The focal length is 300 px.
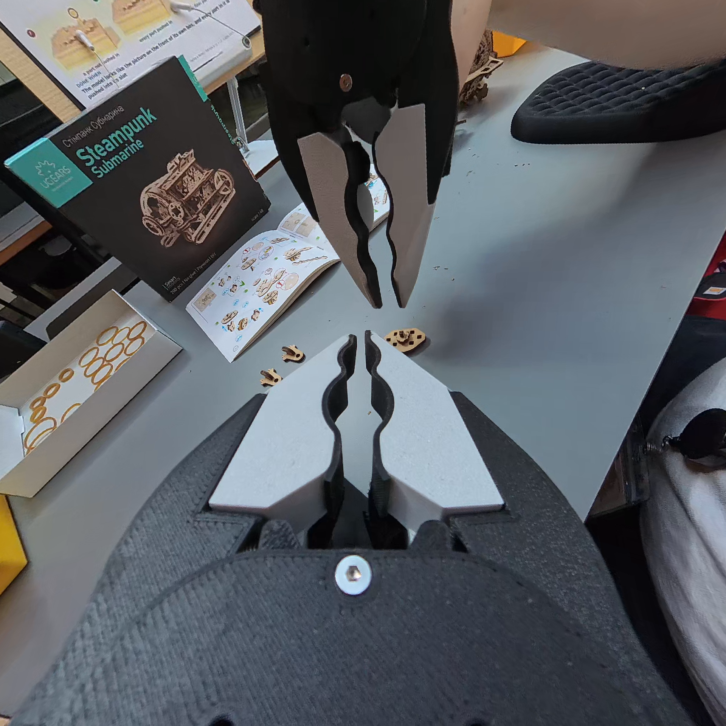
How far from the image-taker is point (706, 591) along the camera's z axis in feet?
0.503

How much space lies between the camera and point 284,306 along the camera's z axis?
29.7 cm

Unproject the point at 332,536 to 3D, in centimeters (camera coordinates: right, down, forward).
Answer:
(-1.7, 9.9, 17.5)

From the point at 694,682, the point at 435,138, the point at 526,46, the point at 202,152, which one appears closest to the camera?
the point at 435,138

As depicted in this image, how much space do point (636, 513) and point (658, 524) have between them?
5.2 centimetres

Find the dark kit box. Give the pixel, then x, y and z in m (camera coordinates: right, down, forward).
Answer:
[157, 184], at (-0.225, -0.196, 0.334)

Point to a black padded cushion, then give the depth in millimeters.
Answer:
[613,102], 274 millimeters

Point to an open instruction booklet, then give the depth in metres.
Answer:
(271,283), 0.318 metres

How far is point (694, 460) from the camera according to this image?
167mm

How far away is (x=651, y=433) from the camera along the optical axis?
221 millimetres

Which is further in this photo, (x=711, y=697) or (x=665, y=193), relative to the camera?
(x=665, y=193)

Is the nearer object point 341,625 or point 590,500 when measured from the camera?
point 341,625

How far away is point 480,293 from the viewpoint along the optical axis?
23.4cm

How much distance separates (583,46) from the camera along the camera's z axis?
200mm

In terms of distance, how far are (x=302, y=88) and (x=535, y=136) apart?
28.3cm

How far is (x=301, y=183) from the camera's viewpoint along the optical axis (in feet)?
0.554

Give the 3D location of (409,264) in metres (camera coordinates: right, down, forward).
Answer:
(0.027, -0.057, 0.178)

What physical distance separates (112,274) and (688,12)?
0.707 m

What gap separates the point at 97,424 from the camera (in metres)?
0.293

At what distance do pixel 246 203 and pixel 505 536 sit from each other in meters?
0.472
